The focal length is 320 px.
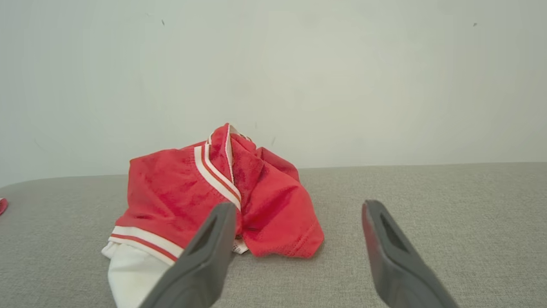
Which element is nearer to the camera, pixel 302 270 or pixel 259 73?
pixel 302 270

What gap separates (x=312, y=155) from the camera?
0.659 meters

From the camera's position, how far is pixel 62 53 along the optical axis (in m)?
0.695

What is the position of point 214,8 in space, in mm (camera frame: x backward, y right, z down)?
(-598, -105, -259)

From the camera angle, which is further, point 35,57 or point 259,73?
point 35,57

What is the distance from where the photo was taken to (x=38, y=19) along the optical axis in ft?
2.228

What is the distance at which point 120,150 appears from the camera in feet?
2.457

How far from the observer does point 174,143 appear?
2.333 feet

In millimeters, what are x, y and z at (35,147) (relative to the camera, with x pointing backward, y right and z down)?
(-796, -563, -14)

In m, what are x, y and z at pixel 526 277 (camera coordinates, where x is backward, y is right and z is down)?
(-0.225, 0.204, 0.099)

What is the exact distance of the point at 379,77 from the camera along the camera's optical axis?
57.7 centimetres

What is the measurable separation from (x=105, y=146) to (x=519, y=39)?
854mm

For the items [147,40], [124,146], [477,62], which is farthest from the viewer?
[124,146]

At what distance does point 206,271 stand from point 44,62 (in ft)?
2.651

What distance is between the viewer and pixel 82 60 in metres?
0.690

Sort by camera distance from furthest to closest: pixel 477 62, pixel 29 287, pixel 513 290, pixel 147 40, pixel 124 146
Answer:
1. pixel 124 146
2. pixel 147 40
3. pixel 477 62
4. pixel 29 287
5. pixel 513 290

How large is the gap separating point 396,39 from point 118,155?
0.638 m

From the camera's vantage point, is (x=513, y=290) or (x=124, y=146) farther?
(x=124, y=146)

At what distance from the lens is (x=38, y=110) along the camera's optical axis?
29.73 inches

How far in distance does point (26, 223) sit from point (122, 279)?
0.252 metres

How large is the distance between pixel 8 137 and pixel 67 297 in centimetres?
71.3

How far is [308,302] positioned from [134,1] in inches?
24.53

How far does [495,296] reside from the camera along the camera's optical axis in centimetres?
21.4
